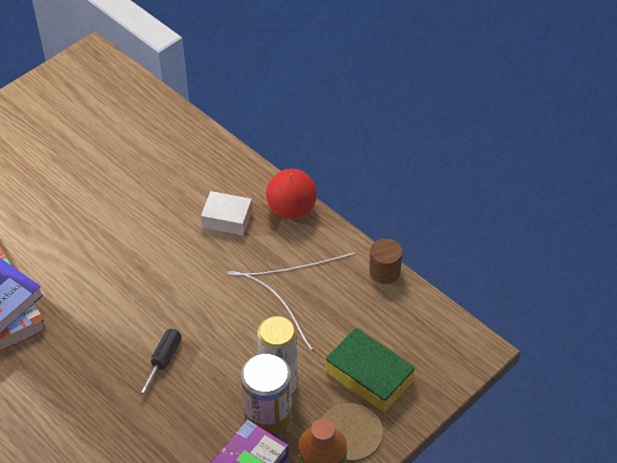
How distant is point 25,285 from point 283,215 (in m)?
0.406

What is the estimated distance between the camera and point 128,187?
2.049m

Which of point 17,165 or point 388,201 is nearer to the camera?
point 17,165

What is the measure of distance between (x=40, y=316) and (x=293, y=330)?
1.310ft

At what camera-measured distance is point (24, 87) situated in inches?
86.42

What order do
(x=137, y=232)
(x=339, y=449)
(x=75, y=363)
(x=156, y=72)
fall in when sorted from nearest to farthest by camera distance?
(x=339, y=449)
(x=75, y=363)
(x=137, y=232)
(x=156, y=72)

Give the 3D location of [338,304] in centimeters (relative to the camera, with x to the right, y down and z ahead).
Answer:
(4.5, 10.9, 190.1)

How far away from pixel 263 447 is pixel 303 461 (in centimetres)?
5.5

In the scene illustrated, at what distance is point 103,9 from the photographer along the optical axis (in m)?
2.987

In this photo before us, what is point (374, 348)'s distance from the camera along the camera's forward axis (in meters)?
1.808

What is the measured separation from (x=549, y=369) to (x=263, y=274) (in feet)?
3.997

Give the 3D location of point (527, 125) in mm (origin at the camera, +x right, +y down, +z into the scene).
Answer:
(594, -286, 3443)

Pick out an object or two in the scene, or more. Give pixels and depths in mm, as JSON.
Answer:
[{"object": "can", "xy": [267, 393], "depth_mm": 1663}, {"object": "bottle", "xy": [322, 444], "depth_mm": 1612}]

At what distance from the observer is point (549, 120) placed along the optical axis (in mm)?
3456

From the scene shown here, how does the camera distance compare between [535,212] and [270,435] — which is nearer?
[270,435]

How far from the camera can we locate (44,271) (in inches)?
76.46

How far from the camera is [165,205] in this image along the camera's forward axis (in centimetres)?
202.4

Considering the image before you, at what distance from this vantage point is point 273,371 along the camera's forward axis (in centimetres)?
168.1
